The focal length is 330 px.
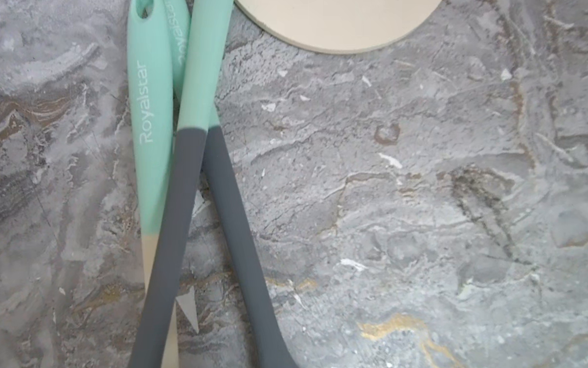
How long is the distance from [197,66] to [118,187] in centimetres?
6.6

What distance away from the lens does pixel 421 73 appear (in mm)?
204

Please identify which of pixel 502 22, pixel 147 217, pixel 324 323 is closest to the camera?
pixel 147 217

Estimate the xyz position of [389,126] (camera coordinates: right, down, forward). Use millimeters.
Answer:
(47, -27, 192)

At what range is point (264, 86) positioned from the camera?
180 millimetres

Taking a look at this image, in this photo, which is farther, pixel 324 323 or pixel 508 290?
pixel 508 290

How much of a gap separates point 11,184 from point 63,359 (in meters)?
0.084

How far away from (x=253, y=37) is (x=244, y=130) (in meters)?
0.049

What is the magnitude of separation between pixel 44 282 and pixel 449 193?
20.6 cm

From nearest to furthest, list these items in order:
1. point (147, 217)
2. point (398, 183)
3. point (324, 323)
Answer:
point (147, 217) → point (324, 323) → point (398, 183)

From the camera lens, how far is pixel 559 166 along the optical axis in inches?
8.25

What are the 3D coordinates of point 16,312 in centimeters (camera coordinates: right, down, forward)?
(-12.9, 5.5, 12.5)

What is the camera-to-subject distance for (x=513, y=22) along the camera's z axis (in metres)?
0.225

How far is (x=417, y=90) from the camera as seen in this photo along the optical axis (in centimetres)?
20.1

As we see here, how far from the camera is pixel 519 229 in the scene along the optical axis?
196mm

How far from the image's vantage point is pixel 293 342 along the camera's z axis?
15.4 centimetres

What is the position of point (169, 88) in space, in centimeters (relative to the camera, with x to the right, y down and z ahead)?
(-5.7, -4.1, 14.8)

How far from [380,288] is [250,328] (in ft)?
0.219

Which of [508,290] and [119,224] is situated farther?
[508,290]

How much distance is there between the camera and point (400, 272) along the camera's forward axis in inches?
6.88

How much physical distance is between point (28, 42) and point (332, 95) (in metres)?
0.162

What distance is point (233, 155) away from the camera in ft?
0.551
